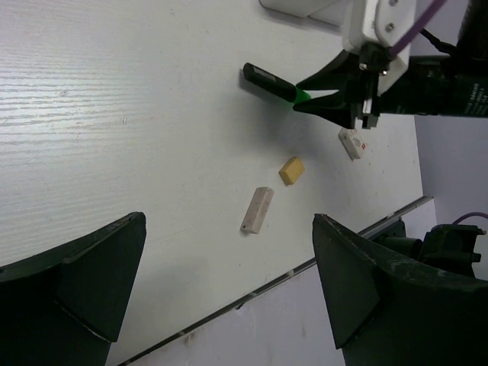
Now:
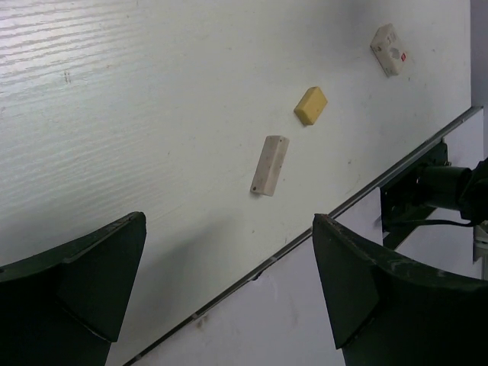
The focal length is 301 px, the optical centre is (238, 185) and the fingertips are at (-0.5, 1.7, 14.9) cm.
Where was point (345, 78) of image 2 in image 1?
[318, 155]
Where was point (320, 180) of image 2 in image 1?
[298, 231]
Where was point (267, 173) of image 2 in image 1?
[255, 214]
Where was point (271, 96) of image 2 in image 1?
[261, 158]
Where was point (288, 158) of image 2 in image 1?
[272, 207]
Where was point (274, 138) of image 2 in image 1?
[262, 189]
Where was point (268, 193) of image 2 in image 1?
[255, 230]
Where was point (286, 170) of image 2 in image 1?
[270, 217]
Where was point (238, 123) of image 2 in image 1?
[235, 174]
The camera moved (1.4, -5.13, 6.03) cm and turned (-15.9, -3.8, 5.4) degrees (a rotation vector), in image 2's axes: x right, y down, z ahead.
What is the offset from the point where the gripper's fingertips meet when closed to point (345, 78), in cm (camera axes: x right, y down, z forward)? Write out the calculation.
In image 1: (318, 155)
Lens distortion: small
Corrected for the turn = (318, 155) rotated by (15.9, 3.8, -5.4) degrees = (339, 55)
Parallax in y = 55 - 78 = -23 px
Pixels from centre = 55 - 185 = -130 px
Depth = (focal length · move down - pixels from centre · move ahead) / parallax = (301 · (-5.13) - (-130) · 6.03) / (-23) = (-1544.13 - (-783.9)) / (-23) = -760.23 / (-23) = 33.1 cm
Right of the camera = (x - centre x) · depth / focal length = (345 - 238) · 33.1 / 301 = 11.8 cm
Down from the camera = (y - centre y) · depth / focal length = (78 - 185) · 33.1 / 301 = -11.8 cm
Offset = (right, down, depth) - fingertips = (11.8, -11.8, 33.1) - (-0.5, 1.7, 14.9) = (12.3, -13.5, 18.2) cm
Would closing now pinch that exact spot? no
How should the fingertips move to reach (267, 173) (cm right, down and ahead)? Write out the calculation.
In image 1: (255, 214)
Lens distortion: small
Corrected for the turn = (255, 214) rotated by (15.9, 3.8, -5.4) degrees = (274, 127)
Parallax in y = 127 - 173 = -46 px
Pixels from centre = 127 - 185 = -58 px
Depth = (focal length · move down - pixels from centre · move ahead) / parallax = (301 · (-5.13) - (-58) · 6.03) / (-46) = (-1544.13 - (-349.74)) / (-46) = -1194.39 / (-46) = 26.0 cm
Right of the camera = (x - centre x) · depth / focal length = (267 - 238) · 26.0 / 301 = 2.5 cm
Down from the camera = (y - centre y) · depth / focal length = (173 - 185) · 26.0 / 301 = -1.0 cm
Offset = (right, down, depth) - fingertips = (2.5, -1.0, 26.0) - (-0.5, 1.7, 14.9) = (3.0, -2.7, 11.1) cm
Would closing now pinch that exact spot? no
